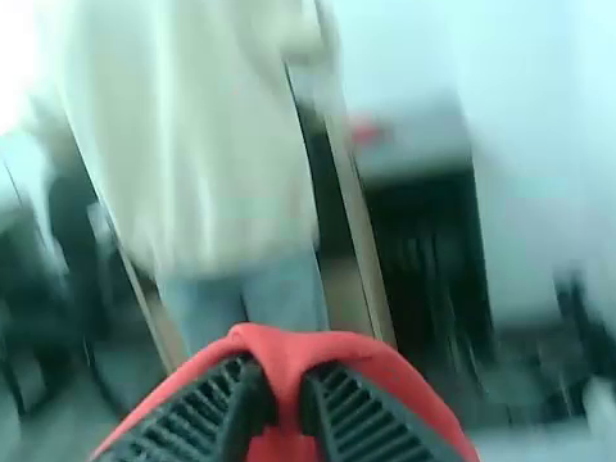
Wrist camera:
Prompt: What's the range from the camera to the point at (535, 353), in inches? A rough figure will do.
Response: 67 inches

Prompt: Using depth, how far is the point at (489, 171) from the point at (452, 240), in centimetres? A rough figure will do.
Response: 23 centimetres

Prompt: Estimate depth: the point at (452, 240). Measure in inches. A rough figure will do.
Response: 70 inches

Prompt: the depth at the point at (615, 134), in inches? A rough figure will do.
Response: 52 inches

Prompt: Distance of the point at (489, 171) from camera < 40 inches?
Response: nope

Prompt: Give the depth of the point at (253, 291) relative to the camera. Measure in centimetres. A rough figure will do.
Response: 110 centimetres

